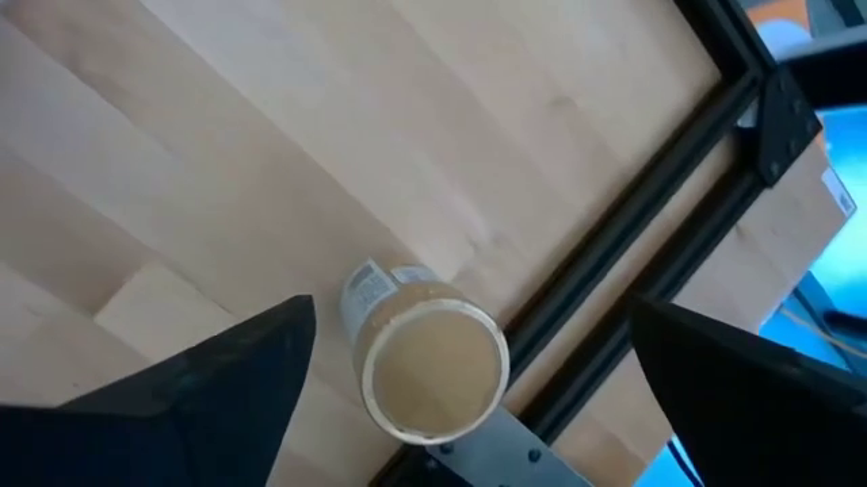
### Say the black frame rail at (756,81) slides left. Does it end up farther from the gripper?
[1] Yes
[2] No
[2]

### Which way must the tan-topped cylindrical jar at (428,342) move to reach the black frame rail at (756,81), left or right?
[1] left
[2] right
[2]

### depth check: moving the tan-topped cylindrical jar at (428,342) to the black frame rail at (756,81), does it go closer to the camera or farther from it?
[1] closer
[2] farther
[2]

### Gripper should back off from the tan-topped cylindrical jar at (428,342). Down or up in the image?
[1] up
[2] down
[1]

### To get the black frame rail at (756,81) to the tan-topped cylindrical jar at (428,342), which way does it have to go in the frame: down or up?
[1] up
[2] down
[2]

